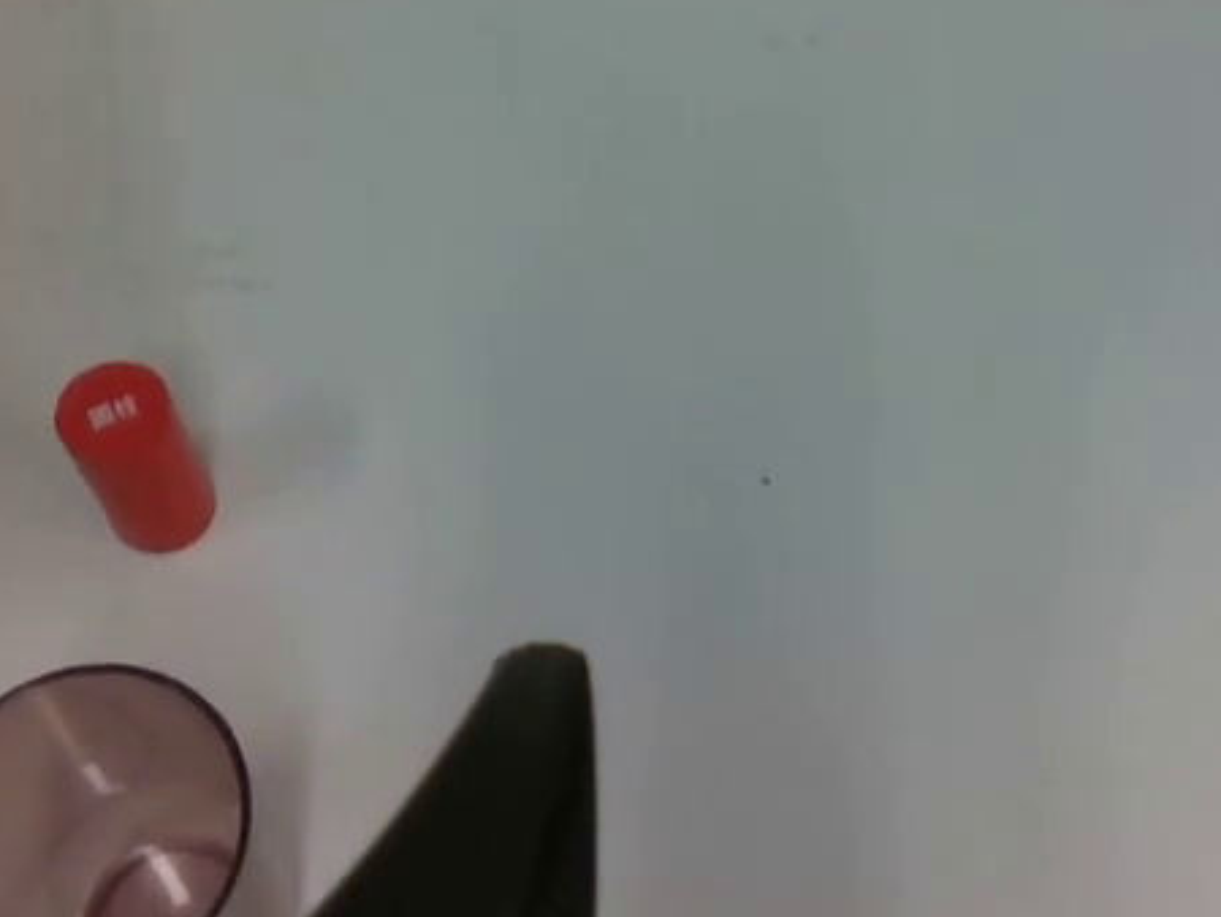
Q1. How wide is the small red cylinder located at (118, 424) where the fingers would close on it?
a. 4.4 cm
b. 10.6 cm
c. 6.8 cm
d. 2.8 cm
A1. d.

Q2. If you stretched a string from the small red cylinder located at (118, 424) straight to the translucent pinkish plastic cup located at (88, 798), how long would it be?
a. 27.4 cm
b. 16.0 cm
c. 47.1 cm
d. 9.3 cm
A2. d.

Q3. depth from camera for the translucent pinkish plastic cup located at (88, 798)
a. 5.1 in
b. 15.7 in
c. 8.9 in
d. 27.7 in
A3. b.

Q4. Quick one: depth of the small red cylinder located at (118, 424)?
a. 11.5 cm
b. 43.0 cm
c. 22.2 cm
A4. b.

